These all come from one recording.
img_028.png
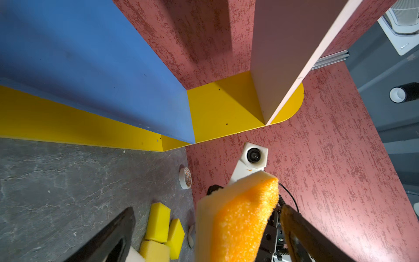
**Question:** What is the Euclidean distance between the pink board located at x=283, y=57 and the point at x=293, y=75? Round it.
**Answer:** 4 centimetres

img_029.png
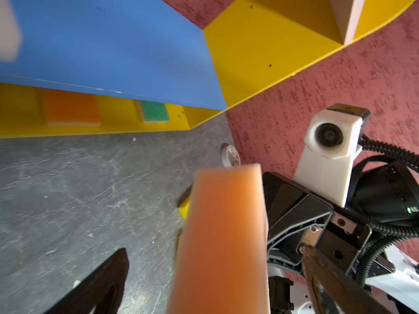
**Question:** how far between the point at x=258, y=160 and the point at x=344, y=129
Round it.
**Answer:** 64 centimetres

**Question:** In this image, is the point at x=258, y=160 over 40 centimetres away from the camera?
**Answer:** Yes

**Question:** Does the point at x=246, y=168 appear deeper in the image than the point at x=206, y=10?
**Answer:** No

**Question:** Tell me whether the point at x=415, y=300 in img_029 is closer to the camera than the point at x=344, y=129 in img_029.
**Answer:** No

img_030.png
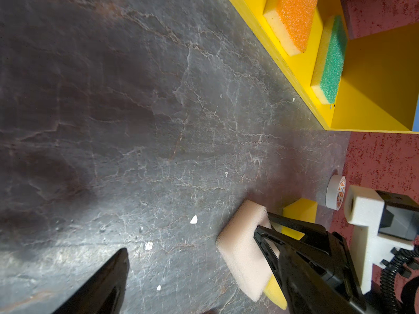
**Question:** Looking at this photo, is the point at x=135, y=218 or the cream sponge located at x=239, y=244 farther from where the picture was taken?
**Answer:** The cream sponge located at x=239, y=244

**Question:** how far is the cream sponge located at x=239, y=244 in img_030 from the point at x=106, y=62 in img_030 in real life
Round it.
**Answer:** 20 centimetres

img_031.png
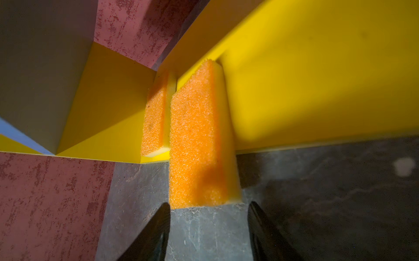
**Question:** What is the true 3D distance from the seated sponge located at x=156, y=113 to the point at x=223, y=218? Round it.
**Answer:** 16 centimetres

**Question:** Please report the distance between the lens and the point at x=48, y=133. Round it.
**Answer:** 18 centimetres

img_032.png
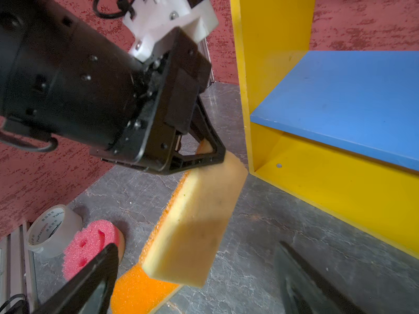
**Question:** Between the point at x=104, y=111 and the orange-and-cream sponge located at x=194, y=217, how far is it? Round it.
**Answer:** 10 centimetres

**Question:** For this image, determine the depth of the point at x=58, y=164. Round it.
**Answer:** 44 centimetres

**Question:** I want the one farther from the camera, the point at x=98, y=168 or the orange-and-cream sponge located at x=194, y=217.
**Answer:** The point at x=98, y=168

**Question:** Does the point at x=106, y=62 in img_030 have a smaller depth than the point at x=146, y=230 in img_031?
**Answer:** No

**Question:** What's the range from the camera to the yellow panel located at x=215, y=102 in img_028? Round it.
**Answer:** 54 centimetres

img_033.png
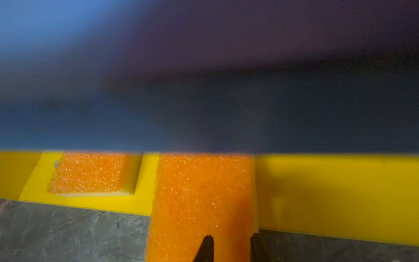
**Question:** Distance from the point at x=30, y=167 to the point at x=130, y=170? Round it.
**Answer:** 13 centimetres

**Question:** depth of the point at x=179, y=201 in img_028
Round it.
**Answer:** 63 centimetres

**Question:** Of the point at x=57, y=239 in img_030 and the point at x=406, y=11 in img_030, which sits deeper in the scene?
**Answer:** The point at x=406, y=11 in img_030

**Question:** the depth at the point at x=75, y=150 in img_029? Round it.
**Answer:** 29 centimetres

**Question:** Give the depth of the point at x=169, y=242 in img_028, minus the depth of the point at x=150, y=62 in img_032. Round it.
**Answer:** 36 centimetres

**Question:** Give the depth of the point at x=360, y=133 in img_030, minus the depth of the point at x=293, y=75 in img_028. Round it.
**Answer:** 42 centimetres

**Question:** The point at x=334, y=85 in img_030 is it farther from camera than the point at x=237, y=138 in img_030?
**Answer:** Yes

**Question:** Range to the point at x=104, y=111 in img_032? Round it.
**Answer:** 8 centimetres

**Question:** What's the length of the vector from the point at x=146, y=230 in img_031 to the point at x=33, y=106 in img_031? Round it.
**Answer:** 15 centimetres

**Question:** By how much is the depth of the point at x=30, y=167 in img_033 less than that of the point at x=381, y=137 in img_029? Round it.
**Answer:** 31 centimetres

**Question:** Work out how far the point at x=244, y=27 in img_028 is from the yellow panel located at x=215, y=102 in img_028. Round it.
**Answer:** 25 centimetres

